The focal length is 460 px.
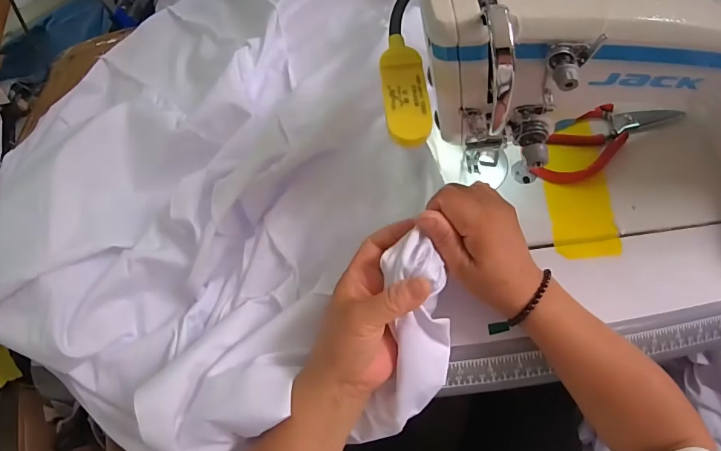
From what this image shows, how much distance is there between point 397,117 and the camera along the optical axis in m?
0.256

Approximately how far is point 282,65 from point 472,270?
0.354 m

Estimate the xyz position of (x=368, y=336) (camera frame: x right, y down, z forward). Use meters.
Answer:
(0.005, 0.074, 0.299)

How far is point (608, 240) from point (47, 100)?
0.878m

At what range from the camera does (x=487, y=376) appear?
36.5 cm

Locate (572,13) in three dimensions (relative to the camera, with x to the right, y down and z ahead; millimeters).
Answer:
(106, -112, 199)

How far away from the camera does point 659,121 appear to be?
387 mm

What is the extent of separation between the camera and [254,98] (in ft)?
1.679

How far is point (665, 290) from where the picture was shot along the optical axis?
33.3cm

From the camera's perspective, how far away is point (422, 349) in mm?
317

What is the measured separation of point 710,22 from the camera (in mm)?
178

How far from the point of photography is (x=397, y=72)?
10.34 inches

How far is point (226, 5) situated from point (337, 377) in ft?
1.826

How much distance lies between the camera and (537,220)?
1.284 ft

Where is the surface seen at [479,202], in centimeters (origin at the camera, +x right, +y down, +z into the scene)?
(8.3, -1.6, 31.3)
